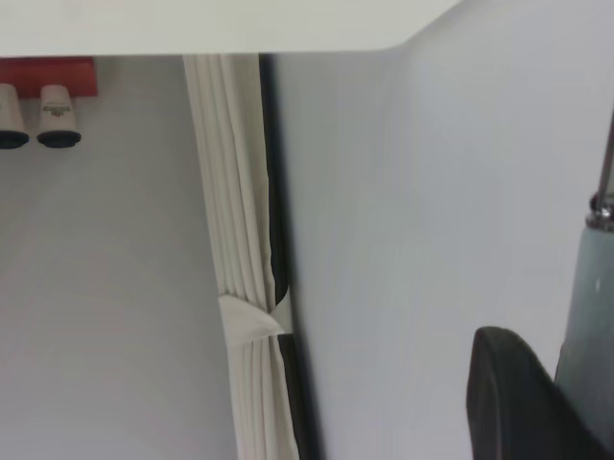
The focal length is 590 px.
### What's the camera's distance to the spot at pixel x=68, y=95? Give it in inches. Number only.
47.5

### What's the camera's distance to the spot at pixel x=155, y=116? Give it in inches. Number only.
51.8

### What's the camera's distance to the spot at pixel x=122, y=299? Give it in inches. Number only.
50.2

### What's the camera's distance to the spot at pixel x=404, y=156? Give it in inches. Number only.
27.4

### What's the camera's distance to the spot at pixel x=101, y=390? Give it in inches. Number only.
49.3

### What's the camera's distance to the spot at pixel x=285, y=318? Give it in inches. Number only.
45.1

